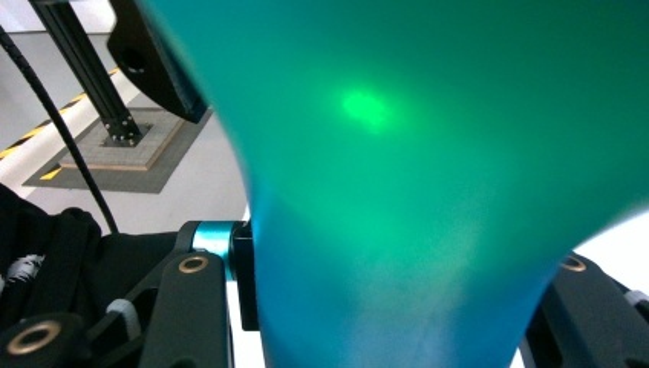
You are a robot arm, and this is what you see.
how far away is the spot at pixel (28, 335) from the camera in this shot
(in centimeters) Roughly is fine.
~6 centimeters.
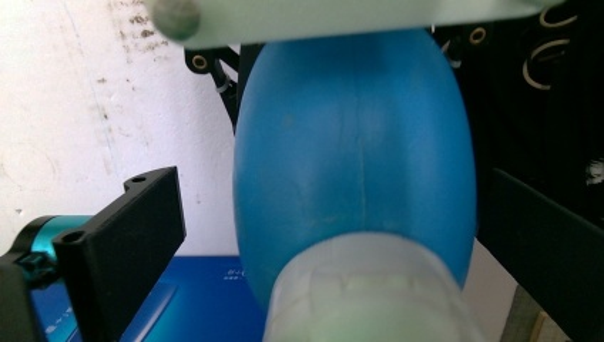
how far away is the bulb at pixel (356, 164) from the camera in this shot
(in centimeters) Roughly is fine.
~7 centimeters.
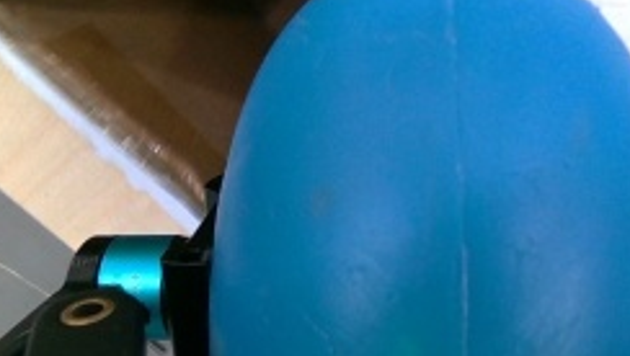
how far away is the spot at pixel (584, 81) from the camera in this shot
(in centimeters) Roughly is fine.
~7 centimeters.
